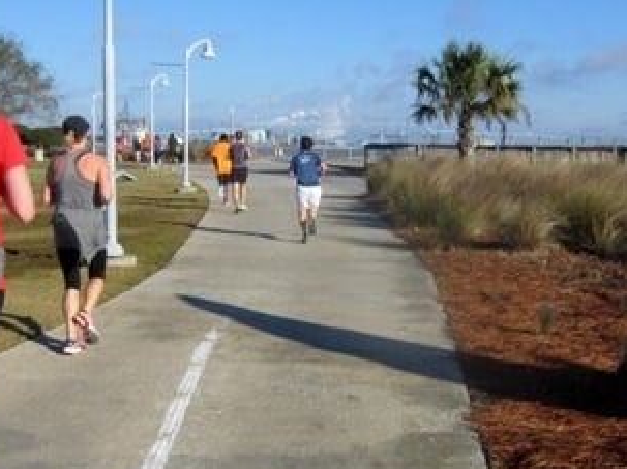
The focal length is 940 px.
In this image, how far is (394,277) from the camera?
12190mm

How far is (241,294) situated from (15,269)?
4.02 metres

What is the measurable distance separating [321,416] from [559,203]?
33.9ft

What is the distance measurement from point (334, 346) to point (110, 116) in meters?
7.18

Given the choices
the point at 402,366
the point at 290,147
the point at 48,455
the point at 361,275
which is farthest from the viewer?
the point at 290,147

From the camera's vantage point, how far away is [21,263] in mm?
13741

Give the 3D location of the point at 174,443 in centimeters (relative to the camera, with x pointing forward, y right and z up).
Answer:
(532, -79, -119)

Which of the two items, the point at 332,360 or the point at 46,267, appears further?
the point at 46,267

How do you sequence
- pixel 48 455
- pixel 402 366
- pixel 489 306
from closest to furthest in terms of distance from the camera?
pixel 48 455
pixel 402 366
pixel 489 306

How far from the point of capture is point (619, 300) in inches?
395

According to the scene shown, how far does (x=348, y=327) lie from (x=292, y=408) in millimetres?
2835

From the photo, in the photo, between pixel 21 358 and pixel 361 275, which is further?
pixel 361 275

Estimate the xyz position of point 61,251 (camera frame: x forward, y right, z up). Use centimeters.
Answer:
(784, -211, -14)

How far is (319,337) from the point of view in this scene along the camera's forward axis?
841 centimetres

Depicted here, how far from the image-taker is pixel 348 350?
793cm

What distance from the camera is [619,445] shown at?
526 cm

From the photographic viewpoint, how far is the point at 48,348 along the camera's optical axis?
7.78 meters

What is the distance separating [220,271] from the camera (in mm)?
12594

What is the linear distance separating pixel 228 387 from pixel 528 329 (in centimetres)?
326

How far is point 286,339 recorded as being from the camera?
8.31 m

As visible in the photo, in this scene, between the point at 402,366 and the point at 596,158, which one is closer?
the point at 402,366

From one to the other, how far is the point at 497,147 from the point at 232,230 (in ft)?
72.7

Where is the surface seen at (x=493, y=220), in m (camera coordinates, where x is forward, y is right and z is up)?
(15.94, 3.01, 0.24)
